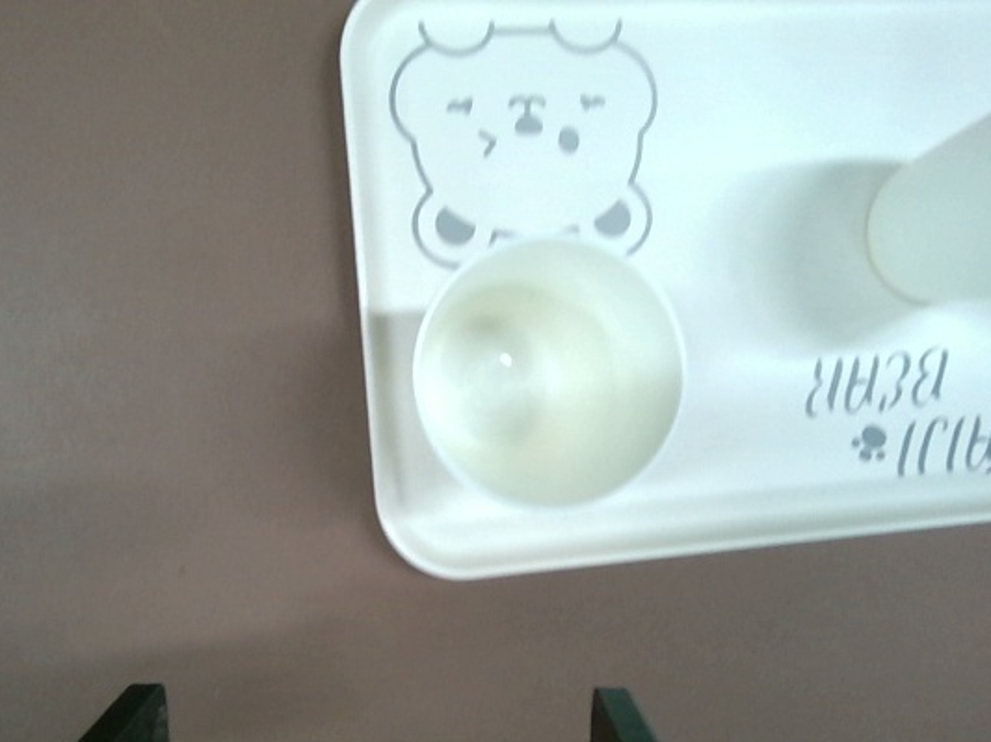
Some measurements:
If the robot grabbed at the view's centre and missed the tray at (718,140), which way should the next attempt move, right or left? Right
From the camera's point of view, which way should the gripper move to get away from the cup, right or left? Left
